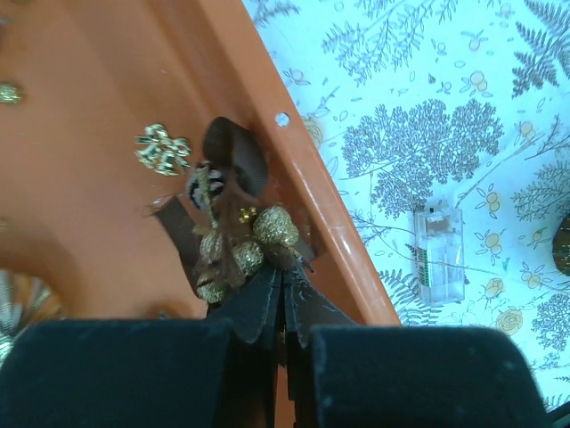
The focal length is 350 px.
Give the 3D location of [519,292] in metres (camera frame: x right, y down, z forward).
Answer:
(0.208, 0.066, 0.306)

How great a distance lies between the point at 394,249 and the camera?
0.923 feet

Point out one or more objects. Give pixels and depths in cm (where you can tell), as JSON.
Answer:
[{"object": "clear plastic box", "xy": [438, 254]}, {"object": "gold bow", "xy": [162, 150], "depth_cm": 23.7}]

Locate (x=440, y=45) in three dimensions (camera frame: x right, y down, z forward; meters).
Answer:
(0.114, -0.127, 0.255)

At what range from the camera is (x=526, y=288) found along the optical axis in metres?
0.306

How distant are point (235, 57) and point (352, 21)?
0.135m

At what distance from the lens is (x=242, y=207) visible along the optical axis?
13.0 cm

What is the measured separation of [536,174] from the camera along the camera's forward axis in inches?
11.24

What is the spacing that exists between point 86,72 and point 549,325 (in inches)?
16.90

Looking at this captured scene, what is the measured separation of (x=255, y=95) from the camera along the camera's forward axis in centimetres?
15.3

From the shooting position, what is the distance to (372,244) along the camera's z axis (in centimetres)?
27.8

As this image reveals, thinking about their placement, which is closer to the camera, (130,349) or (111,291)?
(130,349)

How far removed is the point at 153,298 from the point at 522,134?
0.315 m

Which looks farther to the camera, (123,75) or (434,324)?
(434,324)

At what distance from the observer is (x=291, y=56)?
24.3 centimetres

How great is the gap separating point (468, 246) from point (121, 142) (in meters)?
0.281

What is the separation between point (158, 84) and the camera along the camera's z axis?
0.231 meters

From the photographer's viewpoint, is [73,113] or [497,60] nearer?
[73,113]
